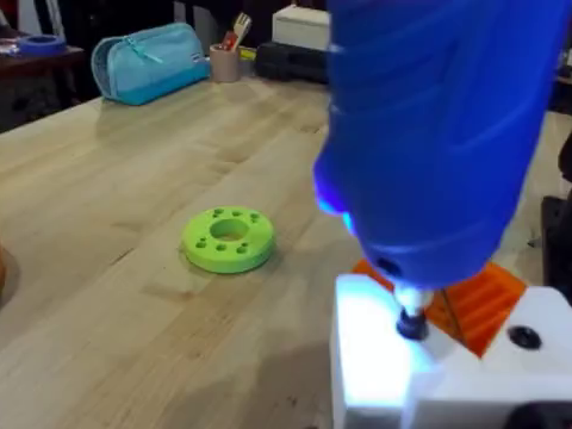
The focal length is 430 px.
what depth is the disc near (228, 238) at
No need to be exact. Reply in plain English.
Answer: Seen from the camera, the disc near (228, 238) lies at a depth of 45 centimetres.
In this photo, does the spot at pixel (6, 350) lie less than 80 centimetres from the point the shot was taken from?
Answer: Yes.
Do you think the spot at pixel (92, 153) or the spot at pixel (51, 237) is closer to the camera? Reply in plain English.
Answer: Of the spot at pixel (92, 153) and the spot at pixel (51, 237), the lower depth value goes to the spot at pixel (51, 237).
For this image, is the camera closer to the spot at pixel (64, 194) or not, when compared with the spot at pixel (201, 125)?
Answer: Yes.
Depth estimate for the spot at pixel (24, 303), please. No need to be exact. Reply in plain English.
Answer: The spot at pixel (24, 303) has a depth from the camera of 38 centimetres.
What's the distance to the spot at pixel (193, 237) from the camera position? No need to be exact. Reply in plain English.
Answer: From where the picture was taken, the spot at pixel (193, 237) is about 43 centimetres away.
